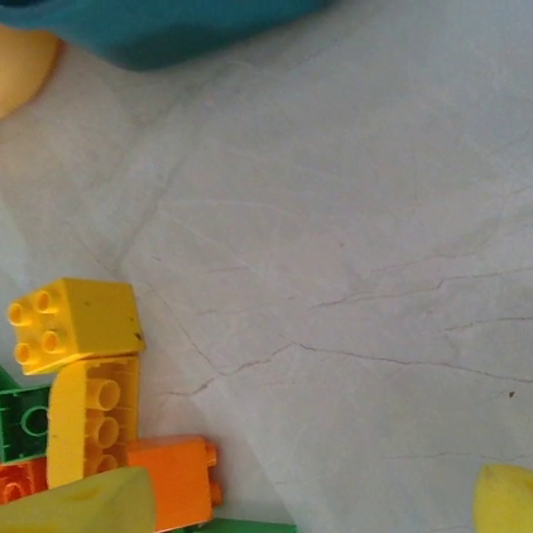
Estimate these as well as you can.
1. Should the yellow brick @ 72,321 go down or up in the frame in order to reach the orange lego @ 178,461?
down
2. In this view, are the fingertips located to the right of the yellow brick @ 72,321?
yes
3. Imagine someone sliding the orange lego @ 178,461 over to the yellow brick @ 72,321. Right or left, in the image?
left
